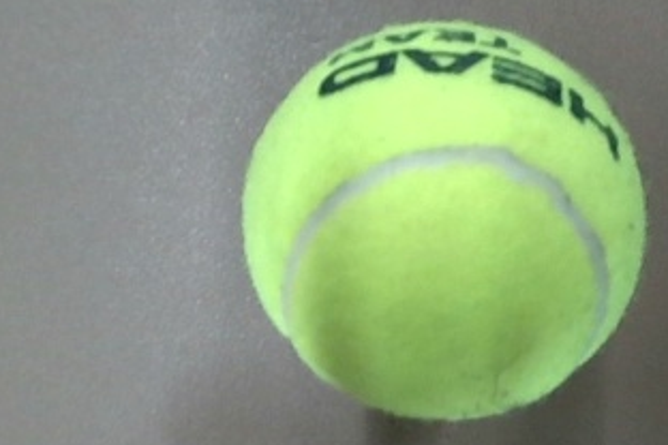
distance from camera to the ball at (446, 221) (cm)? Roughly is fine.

It's roughly 11 centimetres from the lens.

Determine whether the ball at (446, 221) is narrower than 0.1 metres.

yes

